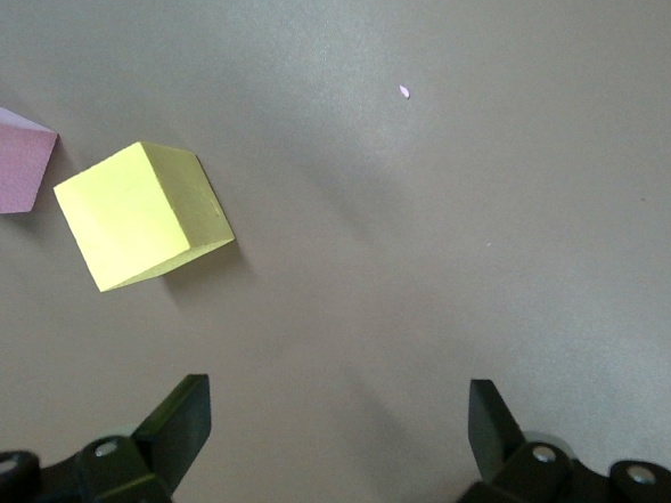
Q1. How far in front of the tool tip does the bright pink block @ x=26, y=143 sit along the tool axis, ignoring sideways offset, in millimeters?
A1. Looks like 124 mm.

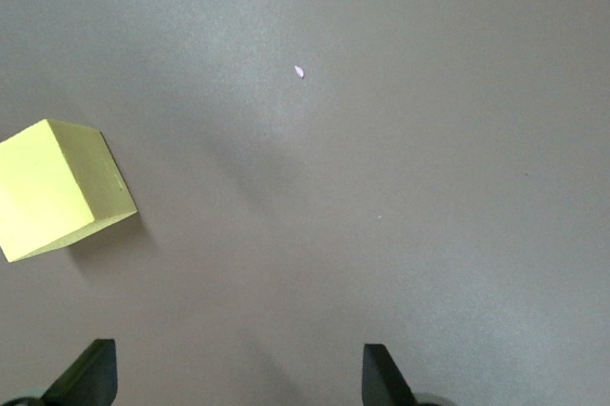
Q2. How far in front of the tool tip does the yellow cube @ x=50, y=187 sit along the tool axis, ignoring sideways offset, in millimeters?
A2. Looks like 75 mm.

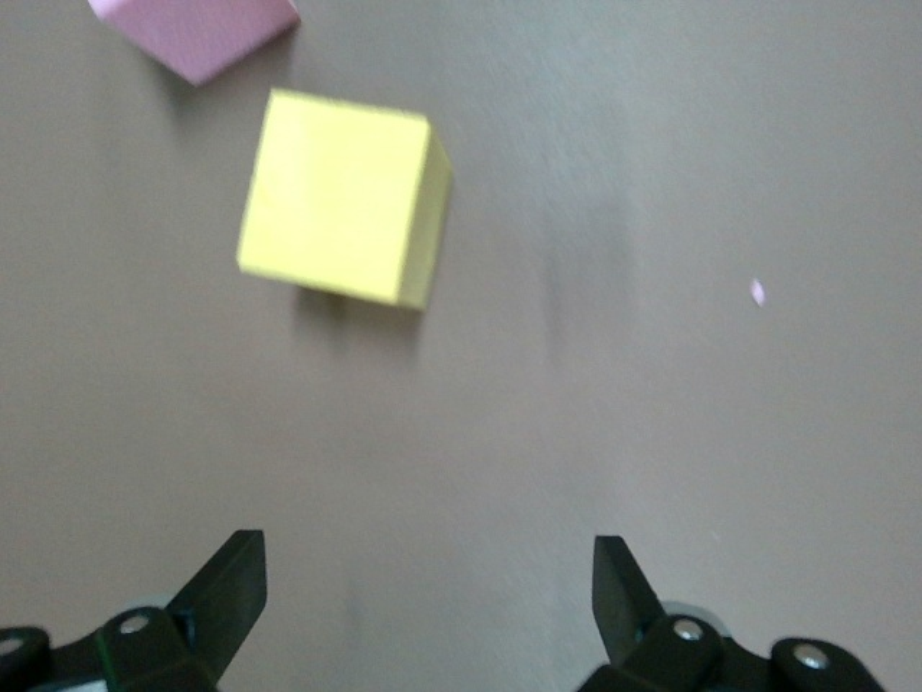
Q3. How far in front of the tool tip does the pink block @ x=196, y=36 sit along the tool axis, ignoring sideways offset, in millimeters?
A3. Looks like 84 mm.

